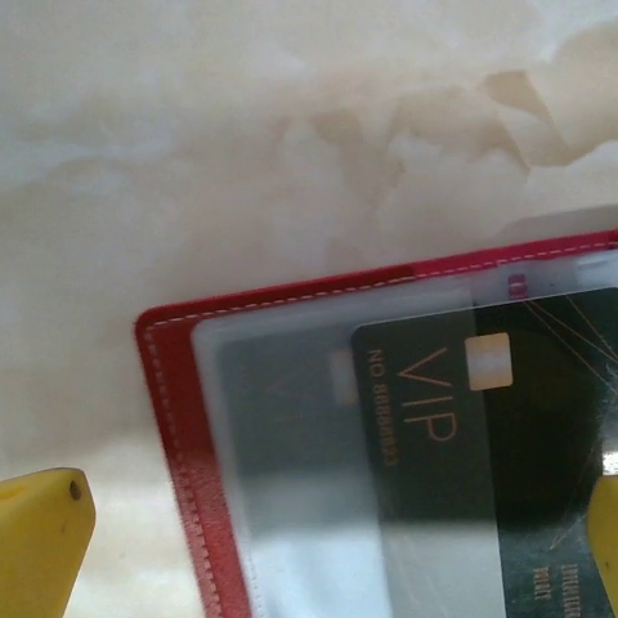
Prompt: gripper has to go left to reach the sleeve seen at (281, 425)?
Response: yes

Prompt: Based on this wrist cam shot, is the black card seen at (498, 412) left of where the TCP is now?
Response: no

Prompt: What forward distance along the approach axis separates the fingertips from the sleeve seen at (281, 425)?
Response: ~1.2 centimeters

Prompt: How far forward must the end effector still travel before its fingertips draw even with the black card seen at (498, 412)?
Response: ~1.5 centimeters

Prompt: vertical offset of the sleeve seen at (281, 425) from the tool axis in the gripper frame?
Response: 0.8 centimeters up

